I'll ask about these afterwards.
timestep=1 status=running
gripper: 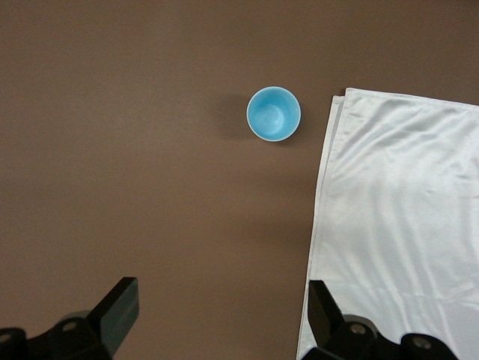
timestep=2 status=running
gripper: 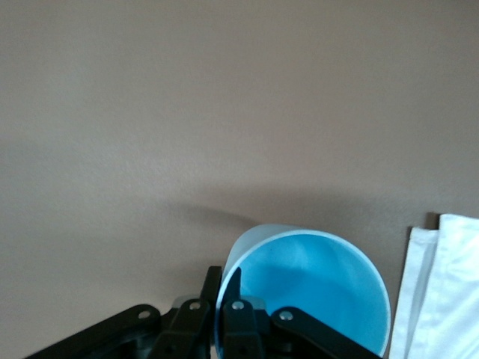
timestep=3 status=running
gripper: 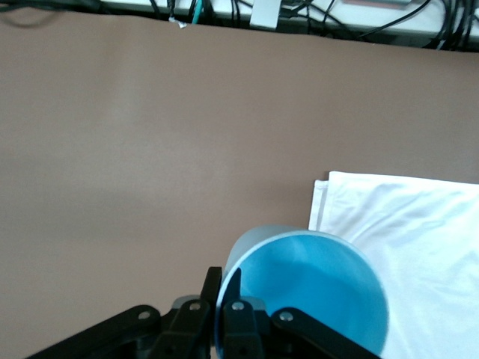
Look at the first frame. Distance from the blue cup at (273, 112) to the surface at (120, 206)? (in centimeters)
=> 31.2 cm.
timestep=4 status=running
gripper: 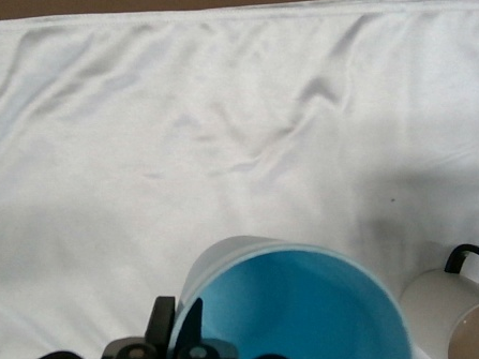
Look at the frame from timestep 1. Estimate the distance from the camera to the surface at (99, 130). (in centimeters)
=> 49.8 cm.
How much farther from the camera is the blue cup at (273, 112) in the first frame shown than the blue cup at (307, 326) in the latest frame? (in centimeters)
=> 29.4 cm.
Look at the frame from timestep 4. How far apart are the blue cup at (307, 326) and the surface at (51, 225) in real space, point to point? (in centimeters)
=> 29.7 cm.
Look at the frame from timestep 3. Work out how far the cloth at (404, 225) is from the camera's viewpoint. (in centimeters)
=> 41.2 cm.
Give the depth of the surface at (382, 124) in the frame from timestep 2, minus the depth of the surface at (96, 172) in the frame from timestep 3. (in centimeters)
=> -19.3 cm.
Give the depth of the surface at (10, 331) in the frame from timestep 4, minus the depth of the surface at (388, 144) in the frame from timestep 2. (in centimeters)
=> 17.0 cm.
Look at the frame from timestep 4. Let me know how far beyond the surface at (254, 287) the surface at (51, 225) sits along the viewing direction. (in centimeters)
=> 18.9 cm.
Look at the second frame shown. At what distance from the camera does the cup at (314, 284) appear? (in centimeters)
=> 19.4 cm.
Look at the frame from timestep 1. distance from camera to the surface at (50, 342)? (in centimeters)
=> 9.7 cm.
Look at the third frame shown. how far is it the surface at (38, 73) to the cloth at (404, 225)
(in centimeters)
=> 58.2 cm.
